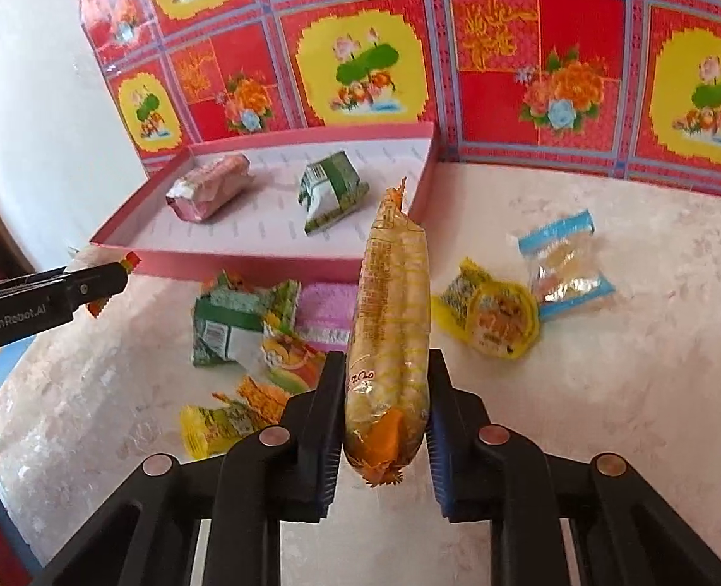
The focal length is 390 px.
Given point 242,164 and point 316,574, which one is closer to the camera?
point 316,574

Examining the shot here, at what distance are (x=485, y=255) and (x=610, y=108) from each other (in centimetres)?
16.0

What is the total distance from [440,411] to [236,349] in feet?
0.399

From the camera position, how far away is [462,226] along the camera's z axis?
0.250m

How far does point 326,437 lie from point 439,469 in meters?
0.025

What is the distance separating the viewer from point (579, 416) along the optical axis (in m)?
0.146

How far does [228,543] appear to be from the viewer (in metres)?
0.052

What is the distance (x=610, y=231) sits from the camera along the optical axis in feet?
0.709

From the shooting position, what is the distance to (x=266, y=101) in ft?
1.104

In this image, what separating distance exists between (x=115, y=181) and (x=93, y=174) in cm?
7.7

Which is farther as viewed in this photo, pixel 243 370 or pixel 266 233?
pixel 266 233

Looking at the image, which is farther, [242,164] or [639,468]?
[242,164]

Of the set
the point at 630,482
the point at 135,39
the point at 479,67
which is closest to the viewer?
the point at 630,482

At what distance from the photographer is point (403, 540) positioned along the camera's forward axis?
0.130 meters

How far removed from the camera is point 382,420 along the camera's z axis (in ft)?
0.293

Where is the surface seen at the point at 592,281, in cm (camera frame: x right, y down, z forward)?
(11.5, -0.4, 16.9)

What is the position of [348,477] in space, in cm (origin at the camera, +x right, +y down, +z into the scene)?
(-0.6, 7.9, 15.3)

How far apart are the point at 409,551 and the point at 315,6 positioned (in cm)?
35.7

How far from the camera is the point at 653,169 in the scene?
24.0 cm

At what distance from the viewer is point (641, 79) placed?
19.5 centimetres

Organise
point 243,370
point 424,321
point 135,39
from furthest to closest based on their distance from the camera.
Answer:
1. point 135,39
2. point 243,370
3. point 424,321

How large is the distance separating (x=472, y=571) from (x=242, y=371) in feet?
0.493

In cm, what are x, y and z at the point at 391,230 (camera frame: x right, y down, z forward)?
(1.0, -2.1, 12.8)
